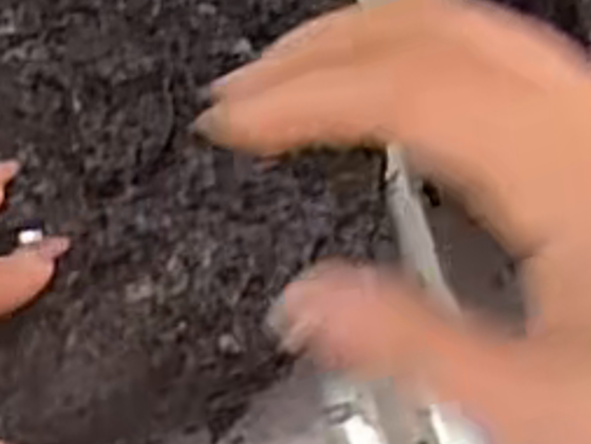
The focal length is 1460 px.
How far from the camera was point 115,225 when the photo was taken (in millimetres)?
390

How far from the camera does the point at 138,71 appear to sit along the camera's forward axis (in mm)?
414

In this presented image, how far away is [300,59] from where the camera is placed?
0.322 metres

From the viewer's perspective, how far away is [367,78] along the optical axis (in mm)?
309

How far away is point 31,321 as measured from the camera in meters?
0.367

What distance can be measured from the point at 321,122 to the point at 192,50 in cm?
11.2

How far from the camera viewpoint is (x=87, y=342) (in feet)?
1.192

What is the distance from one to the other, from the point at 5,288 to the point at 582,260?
14.5cm

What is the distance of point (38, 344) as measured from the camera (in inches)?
14.30

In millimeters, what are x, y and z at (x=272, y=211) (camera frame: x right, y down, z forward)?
(-6, -3, 395)

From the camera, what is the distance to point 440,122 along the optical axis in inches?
11.77

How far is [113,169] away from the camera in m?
0.400

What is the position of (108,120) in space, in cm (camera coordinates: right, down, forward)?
(-5.2, -2.8, 40.7)

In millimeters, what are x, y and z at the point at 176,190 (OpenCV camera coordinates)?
(-32, -9, 398)
